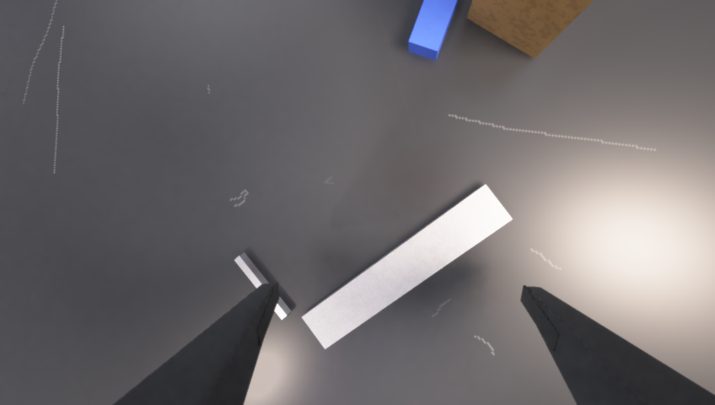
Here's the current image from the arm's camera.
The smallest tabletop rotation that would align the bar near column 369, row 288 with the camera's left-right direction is 37 deg.
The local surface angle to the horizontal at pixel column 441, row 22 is 0 deg.
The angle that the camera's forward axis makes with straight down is 9 deg.
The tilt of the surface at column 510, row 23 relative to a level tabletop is 90 deg.
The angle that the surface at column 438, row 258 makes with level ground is 0 deg.
